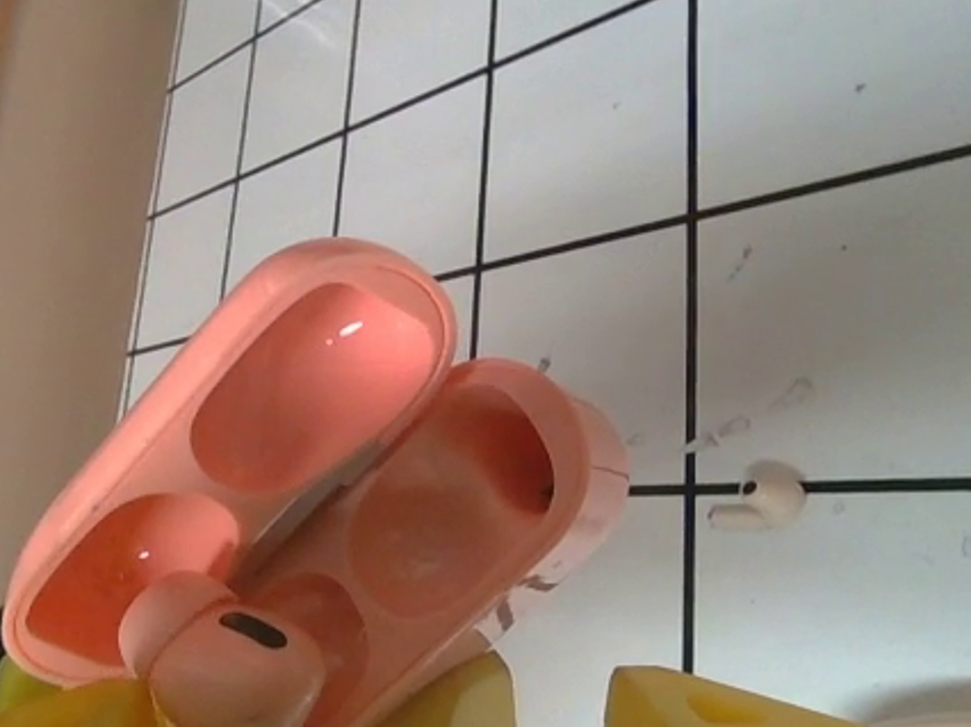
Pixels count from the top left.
Input: Were the pink earbud at x=226, y=684 swapped with the cream earbud at x=760, y=497, would the pink earbud at x=226, y=684 move toward the left side of the frame?
Output: no
Input: If depth keying removed only the more distant of the cream earbud at x=760, y=497 and the pink earbud at x=226, y=684, would the pink earbud at x=226, y=684 stay in the picture?
Output: yes
Input: If this image were displayed mirrored, would the pink earbud at x=226, y=684 show up on the right or left half?
Output: right
Input: In a nearest-first ordering of the pink earbud at x=226, y=684 and the cream earbud at x=760, y=497 by distance from the camera, would placing the cream earbud at x=760, y=497 second be wrong or correct?
Output: correct
